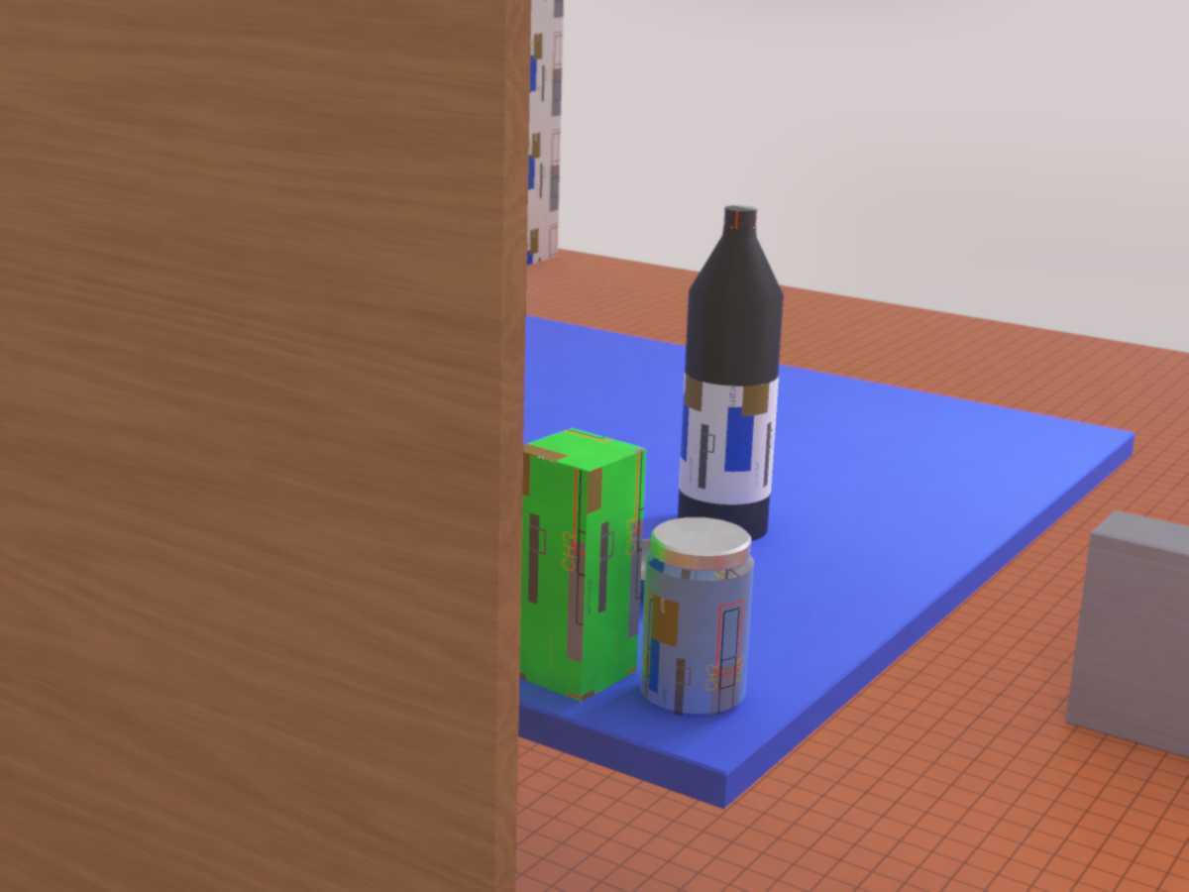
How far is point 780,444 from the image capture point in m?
1.859

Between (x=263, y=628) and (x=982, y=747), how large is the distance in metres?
2.205

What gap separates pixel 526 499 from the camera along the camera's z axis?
4.060 ft

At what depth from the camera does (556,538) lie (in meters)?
1.228

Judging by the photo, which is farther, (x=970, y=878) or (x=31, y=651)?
(x=970, y=878)

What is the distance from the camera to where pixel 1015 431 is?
6.337 ft

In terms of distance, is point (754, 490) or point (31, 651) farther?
point (754, 490)

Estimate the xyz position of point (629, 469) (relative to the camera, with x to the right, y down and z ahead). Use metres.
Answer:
(0.026, 0.017, 1.234)

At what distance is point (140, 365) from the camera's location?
958mm

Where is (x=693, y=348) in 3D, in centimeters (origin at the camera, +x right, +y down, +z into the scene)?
(9.1, -9.0, 153.2)

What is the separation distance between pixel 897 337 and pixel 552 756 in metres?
3.172

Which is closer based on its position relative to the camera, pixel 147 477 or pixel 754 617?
pixel 147 477

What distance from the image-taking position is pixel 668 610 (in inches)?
47.62

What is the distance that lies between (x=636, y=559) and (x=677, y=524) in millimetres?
48

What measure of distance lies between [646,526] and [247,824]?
2.192 feet

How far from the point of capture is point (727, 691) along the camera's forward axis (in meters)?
1.230

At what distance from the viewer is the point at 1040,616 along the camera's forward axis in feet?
11.427
